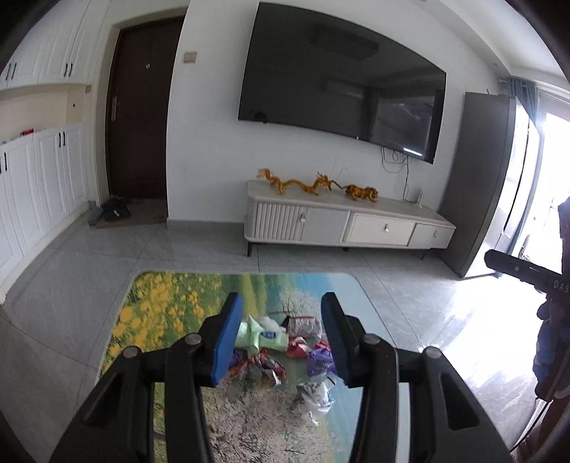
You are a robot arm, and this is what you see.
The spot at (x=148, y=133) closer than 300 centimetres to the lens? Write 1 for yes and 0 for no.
1
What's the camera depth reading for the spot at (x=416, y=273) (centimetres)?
150 centimetres.
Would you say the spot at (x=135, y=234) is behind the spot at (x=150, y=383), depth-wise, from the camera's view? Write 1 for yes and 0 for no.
1
